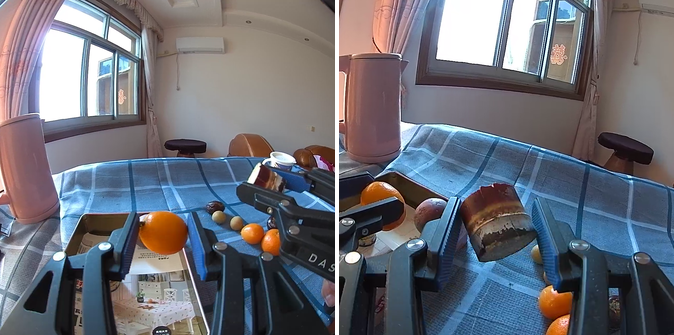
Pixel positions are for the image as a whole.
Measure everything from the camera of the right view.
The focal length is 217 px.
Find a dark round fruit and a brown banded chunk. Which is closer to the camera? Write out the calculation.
Dark round fruit: at (431, 211), depth ≈ 23.5 cm
Brown banded chunk: at (497, 224), depth ≈ 9.3 cm
Compare the depths: 9.3 < 23.5
Closer: brown banded chunk
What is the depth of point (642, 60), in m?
1.87
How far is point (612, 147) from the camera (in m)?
1.81
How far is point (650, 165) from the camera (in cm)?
194.3
